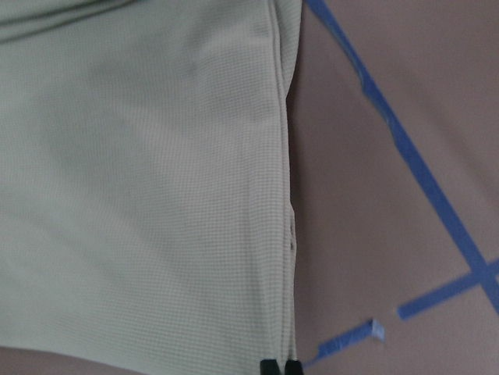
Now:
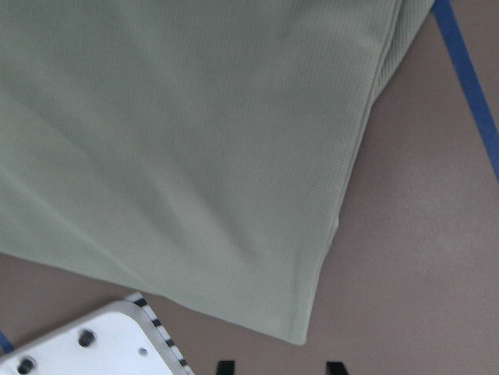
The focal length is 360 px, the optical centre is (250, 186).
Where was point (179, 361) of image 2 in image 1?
out of view
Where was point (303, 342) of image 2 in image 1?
out of view
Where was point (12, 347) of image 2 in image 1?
out of view
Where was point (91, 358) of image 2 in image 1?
out of view
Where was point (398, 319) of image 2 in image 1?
out of view
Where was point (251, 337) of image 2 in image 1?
out of view
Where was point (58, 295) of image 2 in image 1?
out of view
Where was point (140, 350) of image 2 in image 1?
out of view
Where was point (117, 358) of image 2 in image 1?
out of view
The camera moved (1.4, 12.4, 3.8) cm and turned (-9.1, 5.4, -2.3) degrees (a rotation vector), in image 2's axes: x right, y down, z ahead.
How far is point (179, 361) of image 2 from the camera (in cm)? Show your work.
Match in image 1: out of view, so can't triangulate
Depth ≈ 28.1 cm
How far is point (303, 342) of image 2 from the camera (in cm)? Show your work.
Match in image 1: out of view, so can't triangulate
Depth ≈ 26.5 cm
